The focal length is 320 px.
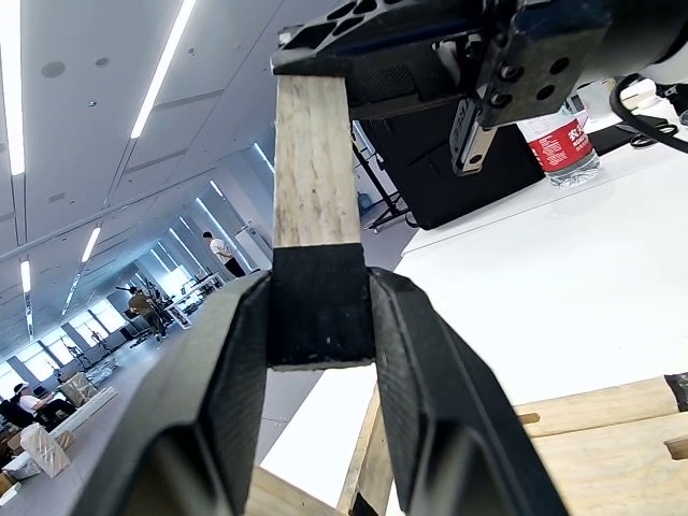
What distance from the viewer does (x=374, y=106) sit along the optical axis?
14.7cm

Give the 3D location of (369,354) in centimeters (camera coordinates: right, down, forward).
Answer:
(0.7, 2.2, 8.8)

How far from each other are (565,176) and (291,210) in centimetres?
69.1

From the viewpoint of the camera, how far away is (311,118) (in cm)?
12.4

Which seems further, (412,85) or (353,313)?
(412,85)

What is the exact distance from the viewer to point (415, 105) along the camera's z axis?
147 mm

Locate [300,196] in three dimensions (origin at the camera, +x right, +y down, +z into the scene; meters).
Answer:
(-0.015, -0.025, 0.107)

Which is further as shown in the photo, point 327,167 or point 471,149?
point 471,149

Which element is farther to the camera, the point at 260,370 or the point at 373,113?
the point at 373,113

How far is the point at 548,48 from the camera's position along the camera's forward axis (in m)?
0.123

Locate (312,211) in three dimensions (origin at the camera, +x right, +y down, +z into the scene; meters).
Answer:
(-0.010, -0.020, 0.104)

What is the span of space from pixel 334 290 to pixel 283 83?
8.9cm

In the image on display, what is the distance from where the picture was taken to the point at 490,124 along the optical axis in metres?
0.149

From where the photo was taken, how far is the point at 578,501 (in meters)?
0.194

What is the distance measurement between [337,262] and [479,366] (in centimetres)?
5.0

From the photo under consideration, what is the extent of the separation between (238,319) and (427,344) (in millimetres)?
39

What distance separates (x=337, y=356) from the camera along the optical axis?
8.7 cm

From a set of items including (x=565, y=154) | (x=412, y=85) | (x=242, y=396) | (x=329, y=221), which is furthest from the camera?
(x=565, y=154)

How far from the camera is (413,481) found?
0.061m

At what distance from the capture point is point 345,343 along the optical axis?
0.088 m

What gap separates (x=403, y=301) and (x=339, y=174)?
58mm

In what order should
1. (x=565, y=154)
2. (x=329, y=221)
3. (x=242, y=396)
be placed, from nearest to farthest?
1. (x=242, y=396)
2. (x=329, y=221)
3. (x=565, y=154)

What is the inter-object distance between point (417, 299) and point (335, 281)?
2.9 cm
